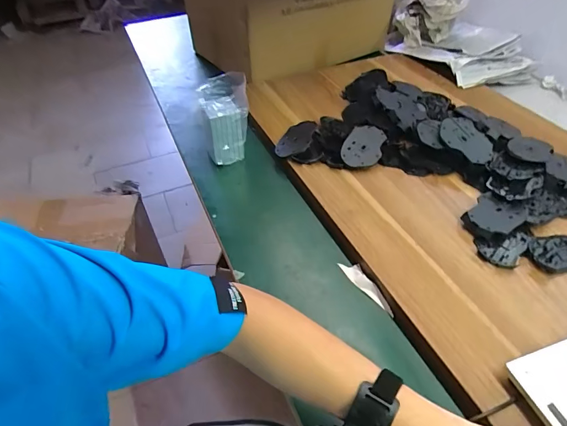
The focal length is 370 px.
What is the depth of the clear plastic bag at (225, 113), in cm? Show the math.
Opposite edges: (219, 75), (232, 163)
Actual size: about 17.7 cm
Apparent size = sqrt((232 - 219)^2 + (163 - 75)^2) = 89 px
Depth = focal length * actual size / apparent size = 370 * 17.7 / 89 = 73.6 cm
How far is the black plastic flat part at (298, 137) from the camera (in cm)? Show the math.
Opposite edges: (312, 121), (281, 158)
Actual size: about 9.8 cm
Apparent size = sqrt((312 - 281)^2 + (158 - 121)^2) = 48 px
Depth = focal length * actual size / apparent size = 370 * 9.8 / 48 = 75.5 cm
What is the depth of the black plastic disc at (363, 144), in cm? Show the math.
Opposite edges: (340, 153), (382, 152)
Actual size: about 8.0 cm
Apparent size = sqrt((382 - 340)^2 + (153 - 152)^2) = 42 px
Depth = focal length * actual size / apparent size = 370 * 8.0 / 42 = 70.5 cm
